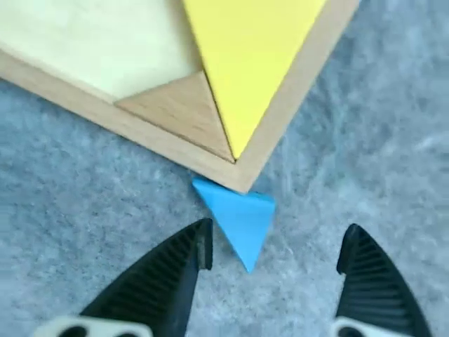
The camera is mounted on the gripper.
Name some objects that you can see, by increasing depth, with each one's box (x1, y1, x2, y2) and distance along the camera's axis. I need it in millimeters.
yellow triangle block: [184, 0, 326, 158], 103 mm
wooden puzzle tray: [0, 0, 358, 192], 108 mm
brown wooden triangle block: [115, 71, 234, 162], 110 mm
blue triangle block: [193, 178, 275, 272], 127 mm

